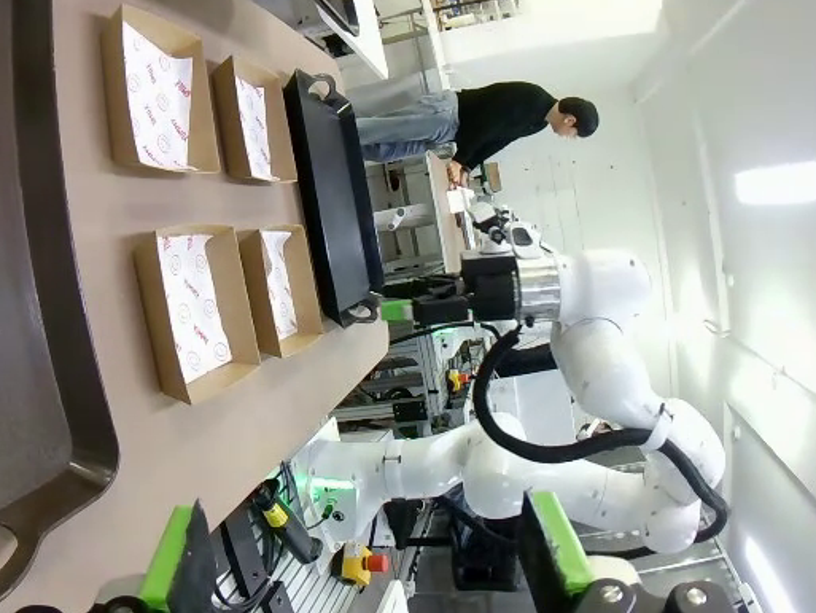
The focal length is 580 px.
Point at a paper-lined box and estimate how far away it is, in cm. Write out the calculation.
Position in the image: (188, 266)
Edges: (181, 227), (214, 394)
Apparent size = √((214 − 181)² + (394 − 227)²) = 170 px
Real size ≈ 15.5 cm
Distance from the camera = focal length × real size ÷ apparent size = 580 × 15.5 ÷ 170 = 52.9 cm
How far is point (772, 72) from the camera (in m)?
2.266
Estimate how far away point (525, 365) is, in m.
2.782
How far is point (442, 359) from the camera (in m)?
2.541
